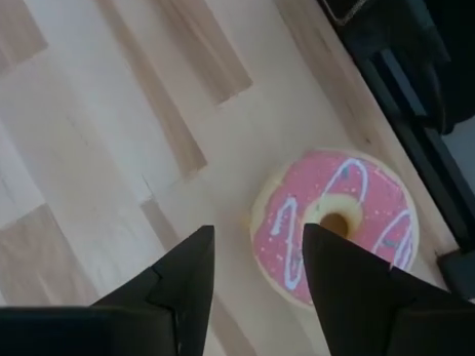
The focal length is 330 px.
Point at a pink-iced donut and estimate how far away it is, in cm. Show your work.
Pixel: (335, 191)
Endpoints: (254, 251), (406, 191)
Size in pixels = √((406 - 254)² + (251 - 191)²) = 163 px
Physical size ≈ 7.8 cm
Distance from the camera = focal length · physical size / size in pixels = 330 · 7.8 / 163 = 15.8 cm
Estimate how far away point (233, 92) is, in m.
0.18
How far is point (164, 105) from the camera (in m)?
0.18
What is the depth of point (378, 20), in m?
0.16
